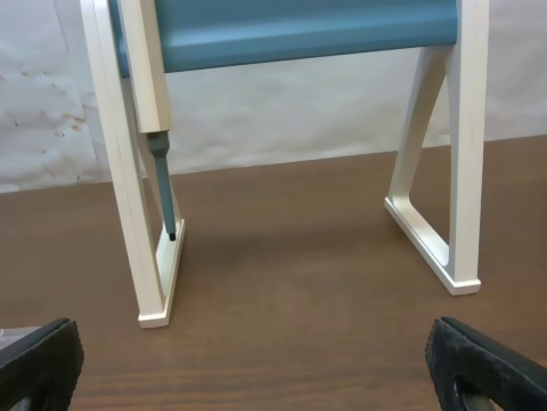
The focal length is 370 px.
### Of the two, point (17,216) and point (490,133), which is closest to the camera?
point (17,216)

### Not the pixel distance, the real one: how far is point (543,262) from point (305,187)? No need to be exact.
about 29 cm

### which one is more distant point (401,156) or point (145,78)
point (401,156)

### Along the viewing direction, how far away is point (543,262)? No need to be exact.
about 38 cm

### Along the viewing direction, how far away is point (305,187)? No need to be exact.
about 55 cm

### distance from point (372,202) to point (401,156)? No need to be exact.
about 9 cm

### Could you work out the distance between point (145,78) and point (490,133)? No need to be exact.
about 62 cm

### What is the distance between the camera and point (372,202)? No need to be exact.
about 50 cm

